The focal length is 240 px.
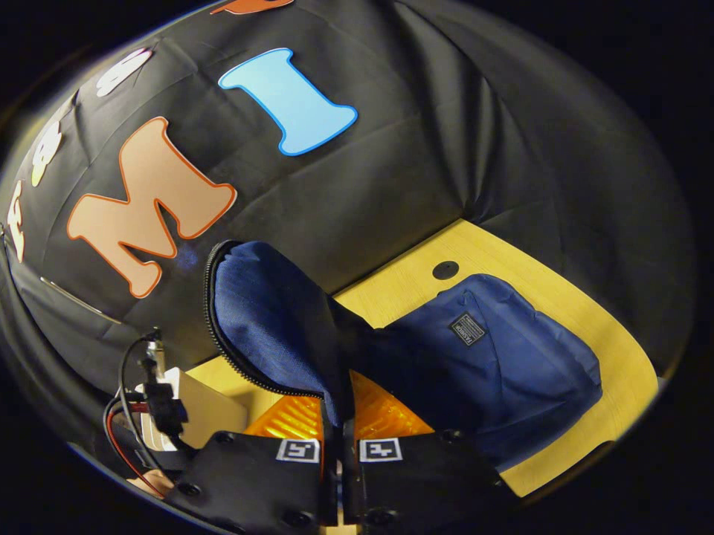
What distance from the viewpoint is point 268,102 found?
0.973 ft

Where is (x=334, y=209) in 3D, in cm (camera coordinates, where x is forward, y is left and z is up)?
(43.2, 4.1, 12.3)

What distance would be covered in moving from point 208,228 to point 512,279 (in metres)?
0.537

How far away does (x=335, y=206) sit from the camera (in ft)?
1.409

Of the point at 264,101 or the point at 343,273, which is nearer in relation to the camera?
the point at 264,101

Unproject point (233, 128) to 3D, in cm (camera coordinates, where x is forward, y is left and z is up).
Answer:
(30.2, 20.7, 27.7)

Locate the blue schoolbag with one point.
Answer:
(497, 356)

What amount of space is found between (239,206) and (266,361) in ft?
1.237

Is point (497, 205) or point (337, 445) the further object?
point (497, 205)

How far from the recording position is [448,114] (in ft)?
1.163

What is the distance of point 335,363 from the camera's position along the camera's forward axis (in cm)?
11.5

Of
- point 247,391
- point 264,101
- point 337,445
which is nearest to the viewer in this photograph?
point 337,445

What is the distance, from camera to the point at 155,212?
31.2cm

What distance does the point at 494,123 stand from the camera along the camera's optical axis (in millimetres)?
358

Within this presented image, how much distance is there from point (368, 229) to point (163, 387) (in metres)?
0.461

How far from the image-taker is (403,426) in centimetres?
7.6

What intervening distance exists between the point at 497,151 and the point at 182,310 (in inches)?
33.41

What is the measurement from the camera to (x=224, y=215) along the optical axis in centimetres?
37.6
